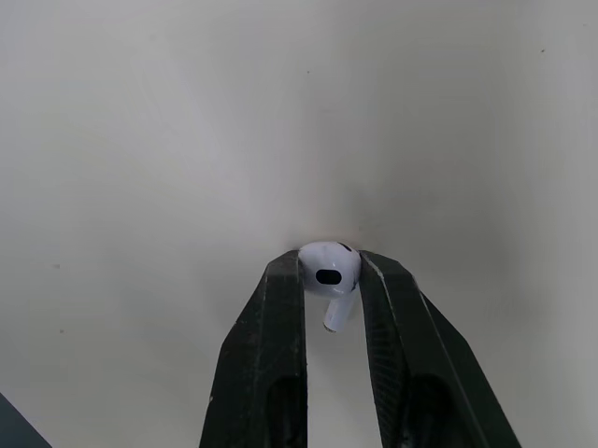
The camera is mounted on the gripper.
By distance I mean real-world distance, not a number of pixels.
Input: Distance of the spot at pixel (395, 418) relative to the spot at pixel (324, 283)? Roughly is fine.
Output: Looks like 4 cm.
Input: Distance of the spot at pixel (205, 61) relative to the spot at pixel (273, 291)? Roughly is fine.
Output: Looks like 6 cm.
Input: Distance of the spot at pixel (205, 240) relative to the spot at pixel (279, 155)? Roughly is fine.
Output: Looks like 3 cm.
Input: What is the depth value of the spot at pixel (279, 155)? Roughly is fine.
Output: The camera is 9 cm from the spot at pixel (279, 155).
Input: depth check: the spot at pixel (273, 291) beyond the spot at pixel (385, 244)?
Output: Nope.
